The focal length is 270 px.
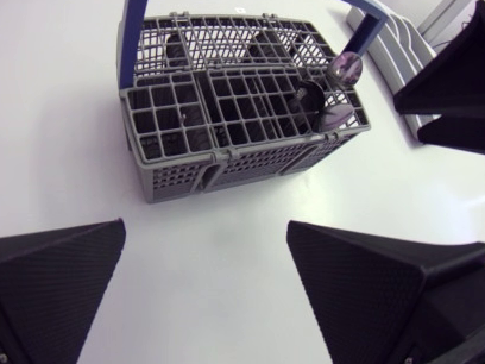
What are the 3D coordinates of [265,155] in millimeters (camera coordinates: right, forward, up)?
(20, 226, 22)

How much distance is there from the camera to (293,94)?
220mm

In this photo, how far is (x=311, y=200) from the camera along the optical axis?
0.33 m

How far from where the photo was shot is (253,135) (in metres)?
0.21

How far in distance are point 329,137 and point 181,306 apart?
213 mm

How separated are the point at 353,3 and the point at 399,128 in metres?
0.37

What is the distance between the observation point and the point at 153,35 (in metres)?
0.20

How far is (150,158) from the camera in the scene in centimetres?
16.8

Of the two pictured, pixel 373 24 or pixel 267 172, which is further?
pixel 267 172

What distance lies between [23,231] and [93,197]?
0.09 metres

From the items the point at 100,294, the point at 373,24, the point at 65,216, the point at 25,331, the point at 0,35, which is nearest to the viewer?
the point at 25,331

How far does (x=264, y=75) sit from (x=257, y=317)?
0.802 ft

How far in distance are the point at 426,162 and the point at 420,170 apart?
0.04 m

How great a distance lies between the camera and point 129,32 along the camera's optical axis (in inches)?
5.07

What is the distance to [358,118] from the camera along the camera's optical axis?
0.803 ft

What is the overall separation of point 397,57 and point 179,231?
0.58m

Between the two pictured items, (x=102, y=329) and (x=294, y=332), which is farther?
(x=294, y=332)

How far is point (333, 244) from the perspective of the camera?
81 millimetres

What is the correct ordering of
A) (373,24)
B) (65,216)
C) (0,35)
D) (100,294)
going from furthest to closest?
(0,35) > (65,216) > (373,24) > (100,294)

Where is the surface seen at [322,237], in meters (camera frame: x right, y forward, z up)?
(0.027, 0.086, -0.019)

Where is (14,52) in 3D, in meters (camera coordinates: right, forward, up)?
(-0.338, 0.261, 0.192)

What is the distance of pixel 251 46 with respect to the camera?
0.23 meters

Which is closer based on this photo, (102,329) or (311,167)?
(102,329)
